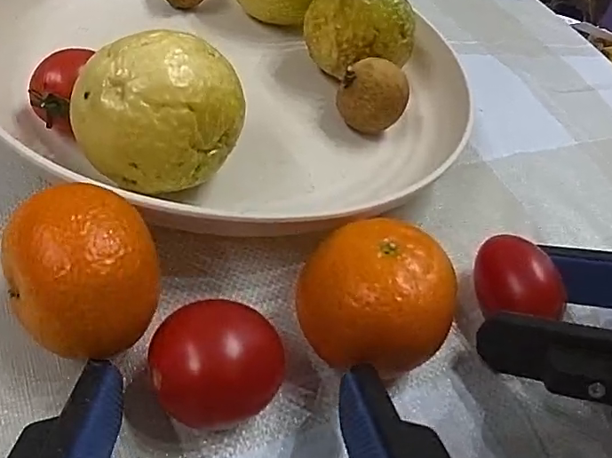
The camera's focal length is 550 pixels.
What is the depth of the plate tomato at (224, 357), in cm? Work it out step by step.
Physical size ≈ 3.5 cm
Opposite edges: (154, 387), (279, 335)
Size in the image = √((279 - 154)² + (387 - 335)²) = 135 px
Depth = focal length × physical size / size in the image = 550 × 3.5 / 135 = 14.3 cm
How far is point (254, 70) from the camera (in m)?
0.26
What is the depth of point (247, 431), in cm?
15.2
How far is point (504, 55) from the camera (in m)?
0.34
